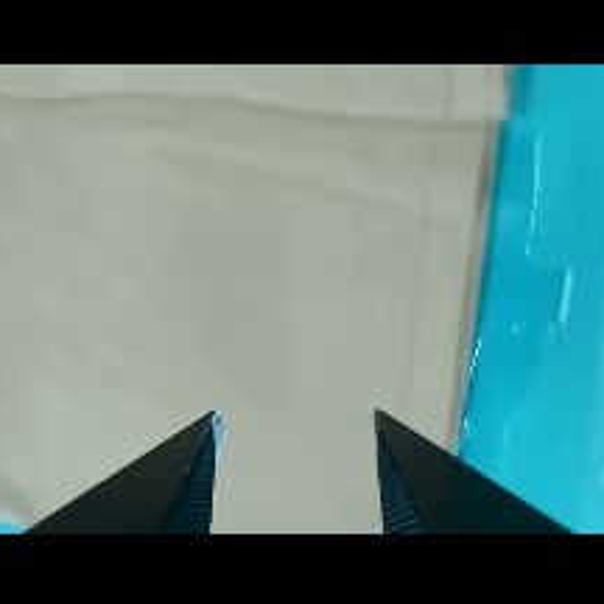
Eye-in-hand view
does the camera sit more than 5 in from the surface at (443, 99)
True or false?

true

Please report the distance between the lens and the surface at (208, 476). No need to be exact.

15 cm

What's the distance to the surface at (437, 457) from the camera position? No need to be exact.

14 cm

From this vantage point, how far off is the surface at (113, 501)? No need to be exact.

11 cm

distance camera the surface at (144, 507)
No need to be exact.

11 cm

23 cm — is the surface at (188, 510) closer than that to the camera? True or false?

true

